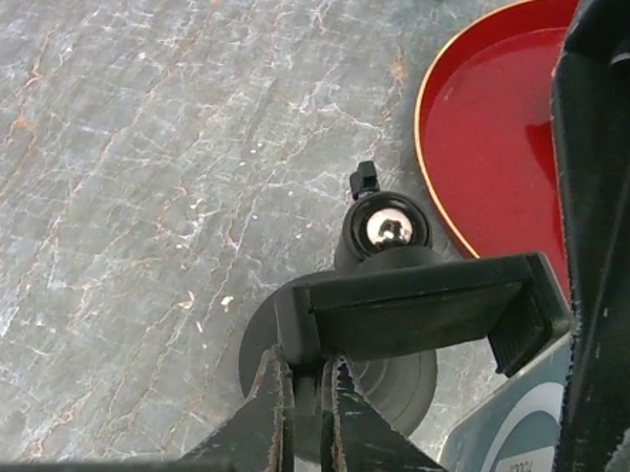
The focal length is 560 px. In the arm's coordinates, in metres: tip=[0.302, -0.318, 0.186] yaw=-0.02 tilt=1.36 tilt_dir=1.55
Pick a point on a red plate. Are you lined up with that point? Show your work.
Red plate: at (484, 108)
Where the gripper would land if lowered straight down: (313, 364)
Gap right in the image ≈ 0.123 m
Gap up in the image ≈ 0.262 m
Image right, in the arm's axes = (cos(yaw), sin(yaw)) = (cos(-0.02), sin(-0.02)) = (1.000, -0.020)
Image up, in the arm's axes = (-sin(yaw), cos(yaw)) = (0.020, 1.000)
Move = gap right · image right + gap up · image up = 0.123 · (1.000, -0.020) + 0.262 · (0.020, 1.000) = (0.128, 0.260) m
Goal = tip + move = (0.302, -0.318) + (0.128, 0.260) = (0.430, -0.058) m
Distance to move = √(0.128² + 0.260²) = 0.290 m
Lined up (within 0.02 m)? 0.290 ≥ 0.02, so no
